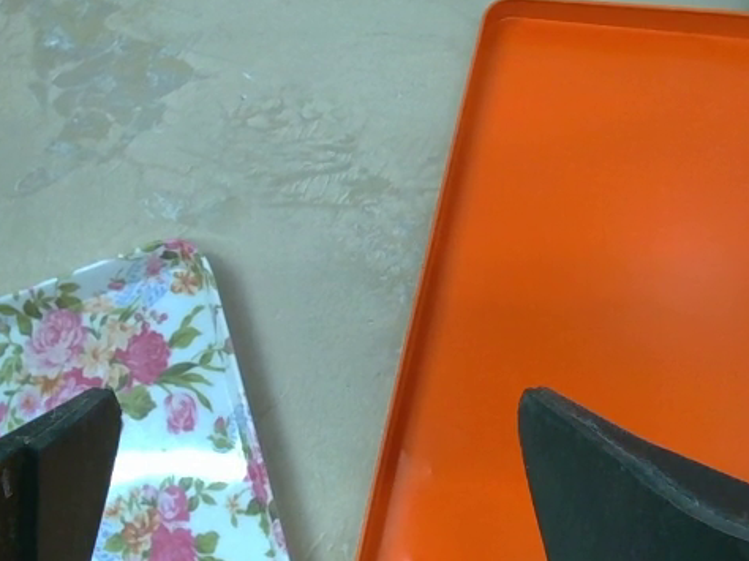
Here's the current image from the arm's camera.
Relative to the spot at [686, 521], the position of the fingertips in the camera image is higher.
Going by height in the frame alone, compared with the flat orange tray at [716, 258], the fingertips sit lower.
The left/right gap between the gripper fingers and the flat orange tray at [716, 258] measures 17.0 cm right.
